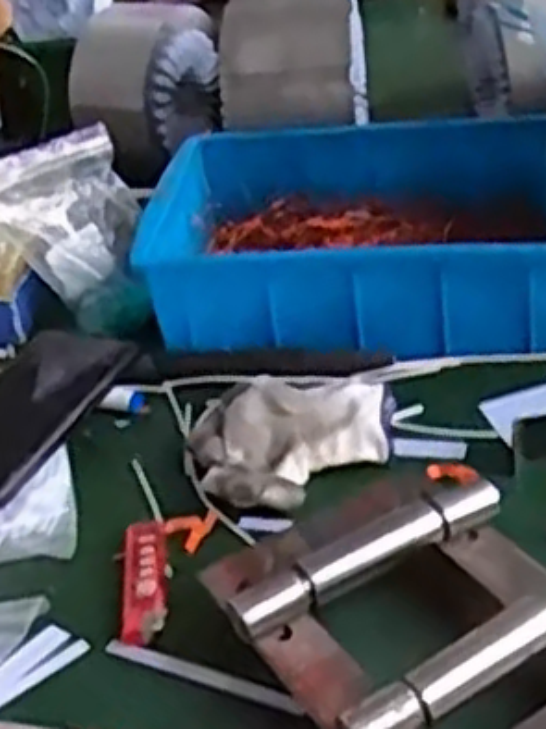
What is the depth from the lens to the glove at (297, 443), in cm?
68.1
